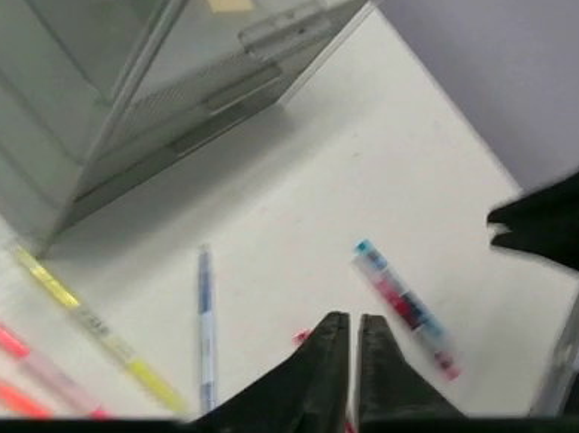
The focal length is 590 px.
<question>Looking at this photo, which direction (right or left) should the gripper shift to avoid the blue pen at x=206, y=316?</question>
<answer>right</answer>
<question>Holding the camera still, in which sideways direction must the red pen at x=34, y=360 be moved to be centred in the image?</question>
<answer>right</answer>
